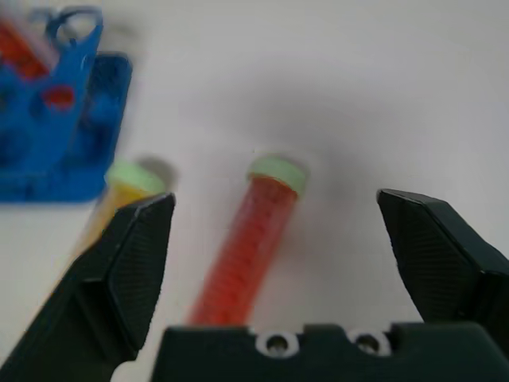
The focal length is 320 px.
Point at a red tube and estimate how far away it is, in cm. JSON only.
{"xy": [242, 247], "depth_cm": 16.6}
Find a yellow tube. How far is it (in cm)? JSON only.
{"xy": [128, 185], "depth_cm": 18.3}
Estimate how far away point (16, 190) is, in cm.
20.5
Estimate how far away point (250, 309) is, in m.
0.163
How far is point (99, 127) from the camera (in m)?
0.212
